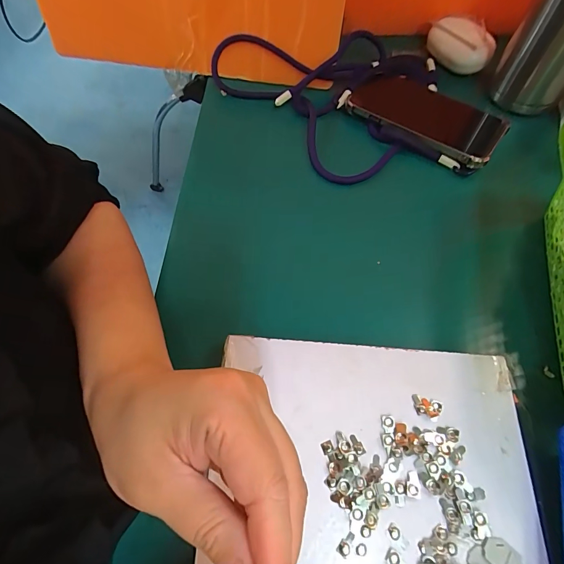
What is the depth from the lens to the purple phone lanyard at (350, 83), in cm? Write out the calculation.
Opposite edges: (212, 55), (473, 171)
Actual span across the view: about 32.3 cm
Span in pixels = sqrt((473 - 212)^2 + (171 - 55)^2) = 286 px
Focal length: about 350 px
Distance = focal length * actual span / span in pixels = 350 * 32.3 / 286 = 39.5 cm
